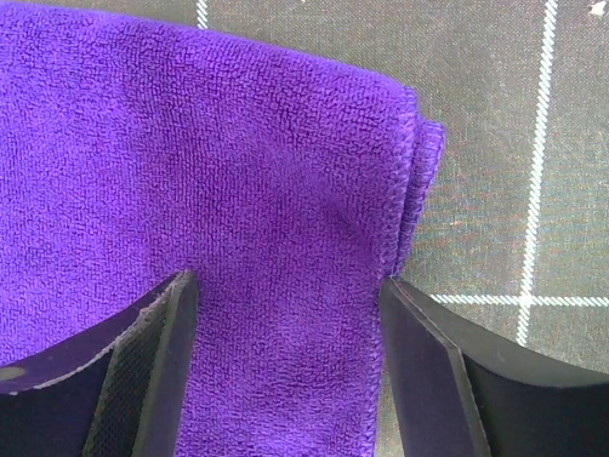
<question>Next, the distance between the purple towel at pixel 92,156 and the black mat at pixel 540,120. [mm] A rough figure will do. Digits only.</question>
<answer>136</answer>
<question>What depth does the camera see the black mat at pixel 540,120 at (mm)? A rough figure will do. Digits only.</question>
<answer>145</answer>
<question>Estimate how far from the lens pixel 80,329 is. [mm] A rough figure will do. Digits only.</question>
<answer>152</answer>
